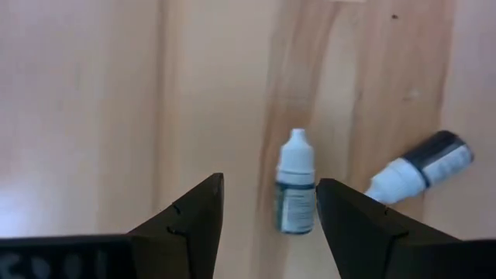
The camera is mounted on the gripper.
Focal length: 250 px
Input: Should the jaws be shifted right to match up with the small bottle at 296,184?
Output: Yep
